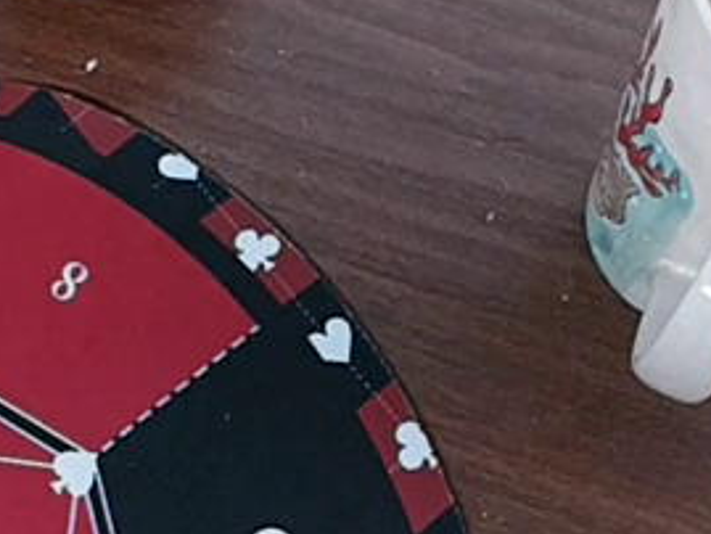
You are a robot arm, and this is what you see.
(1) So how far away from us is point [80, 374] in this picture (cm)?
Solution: Approx. 28 centimetres
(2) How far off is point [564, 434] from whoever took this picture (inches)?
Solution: Approx. 11 inches
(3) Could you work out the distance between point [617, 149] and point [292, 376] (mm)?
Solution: Approx. 122 millimetres
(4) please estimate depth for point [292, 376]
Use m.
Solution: Approx. 0.28 metres
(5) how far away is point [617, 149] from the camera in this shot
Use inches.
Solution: Approx. 10 inches
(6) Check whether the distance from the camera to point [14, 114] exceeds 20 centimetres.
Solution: Yes
